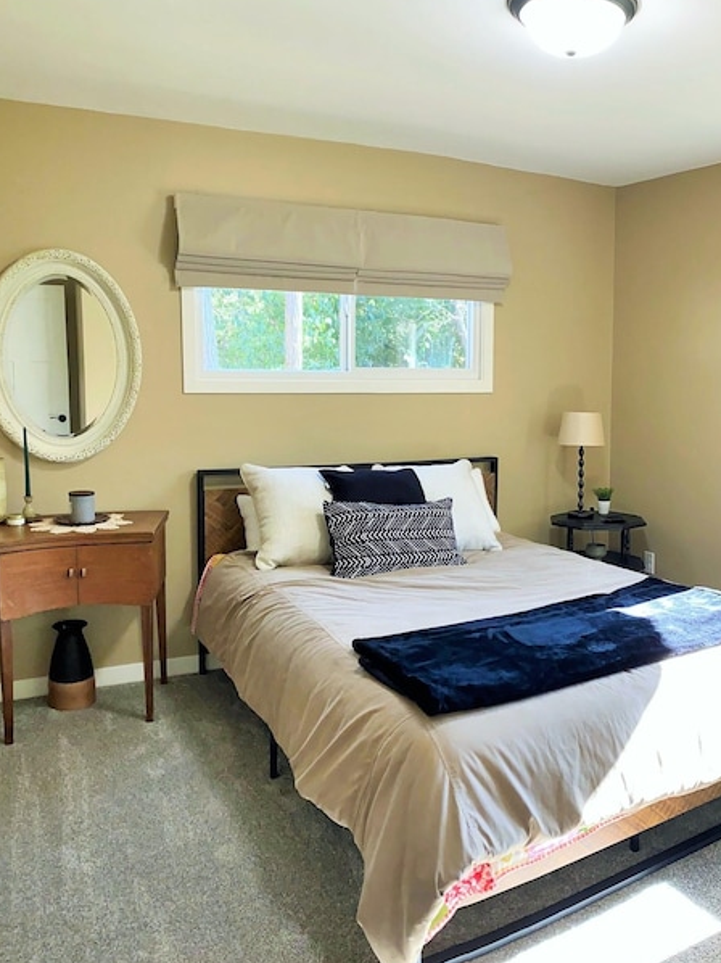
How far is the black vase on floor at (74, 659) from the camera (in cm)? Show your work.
Edge pixels: (71, 618), (71, 711)
Physical size ≈ 37.4 cm
Apparent size = 711 − 618 = 93 px
Focal length ≈ 870 px
Depth = focal length × physical size ÷ apparent size = 870 × 37.4 ÷ 93 = 349.9 cm
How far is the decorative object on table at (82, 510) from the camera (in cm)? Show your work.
Edge pixels: (82, 490), (82, 525)
Physical size ≈ 13.6 cm
Apparent size = 525 − 490 = 35 px
Depth = focal length × physical size ÷ apparent size = 870 × 13.6 ÷ 35 = 338.1 cm
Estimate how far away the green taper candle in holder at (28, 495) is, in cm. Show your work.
Edge pixels: (22, 428), (33, 522)
Physical size ≈ 37.5 cm
Apparent size = √((33 − 22)² + (522 − 428)²) = 95 px
Depth = focal length × physical size ÷ apparent size = 870 × 37.5 ÷ 95 = 343.4 cm
